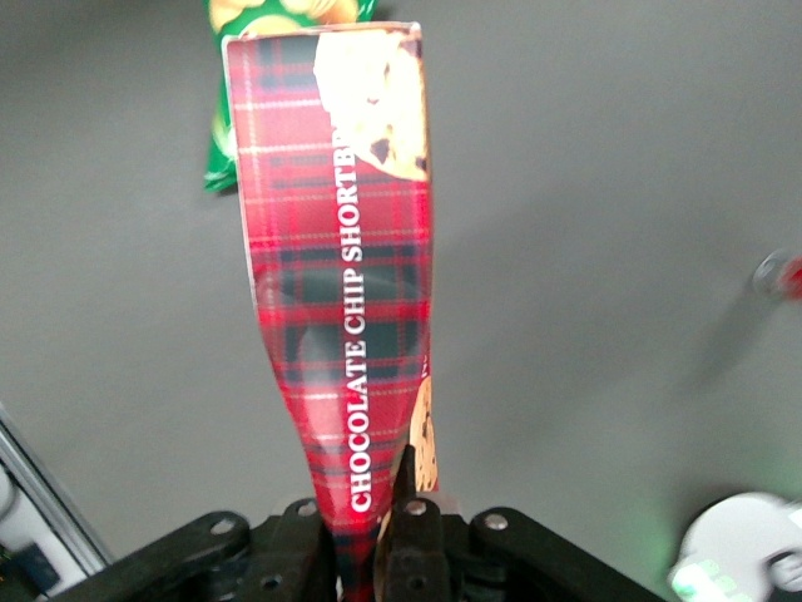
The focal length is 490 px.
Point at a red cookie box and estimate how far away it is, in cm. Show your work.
Location: (340, 251)
Opposite edges: (319, 30), (377, 539)
Size in the image = sqrt((377 - 319)**2 + (539 - 30)**2) = 512 px
True size ~ 10.1 cm
Distance from the camera = focal length * true size / size in the image = 490 * 10.1 / 512 = 9.7 cm
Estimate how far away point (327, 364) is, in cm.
9.5
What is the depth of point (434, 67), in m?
0.51
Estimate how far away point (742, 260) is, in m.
0.55
